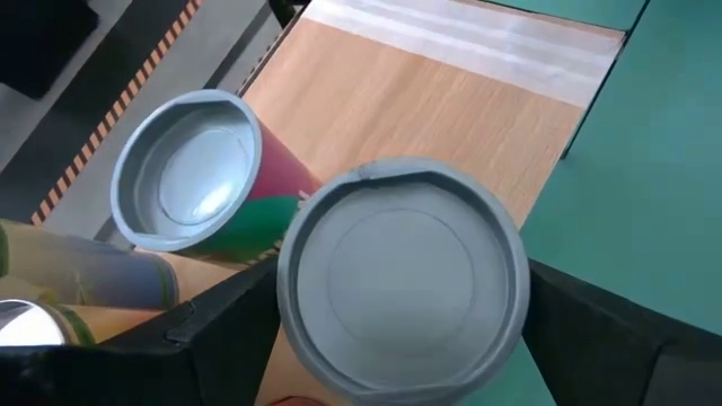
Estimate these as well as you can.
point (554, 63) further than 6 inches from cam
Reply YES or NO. YES
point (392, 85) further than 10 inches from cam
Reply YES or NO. NO
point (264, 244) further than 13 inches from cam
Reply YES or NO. NO
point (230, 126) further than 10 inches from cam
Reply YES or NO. NO
